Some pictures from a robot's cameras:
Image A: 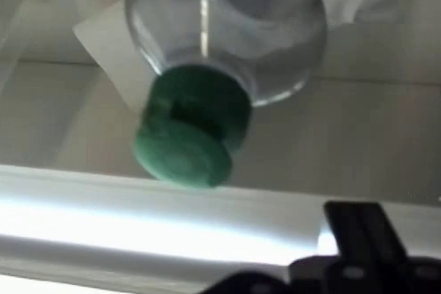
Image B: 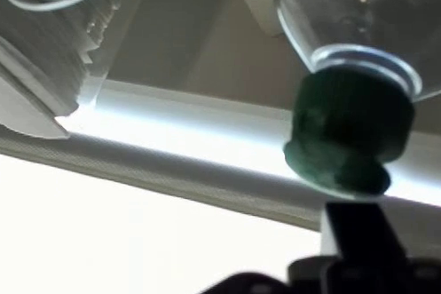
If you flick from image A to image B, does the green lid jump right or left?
Right

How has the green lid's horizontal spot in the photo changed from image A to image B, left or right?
Right

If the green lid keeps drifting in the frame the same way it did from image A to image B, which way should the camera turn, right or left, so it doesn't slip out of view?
Right

